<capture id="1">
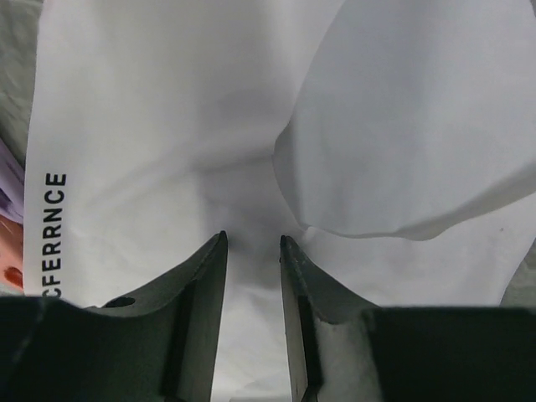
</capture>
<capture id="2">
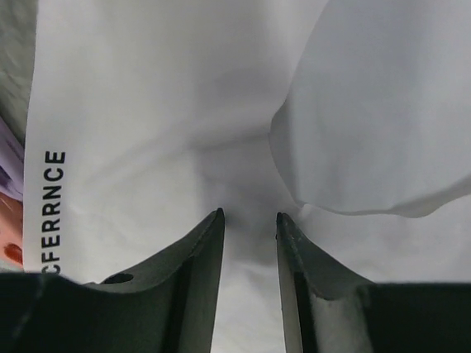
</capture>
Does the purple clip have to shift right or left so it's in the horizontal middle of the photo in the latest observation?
right

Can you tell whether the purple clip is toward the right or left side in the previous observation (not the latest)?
left

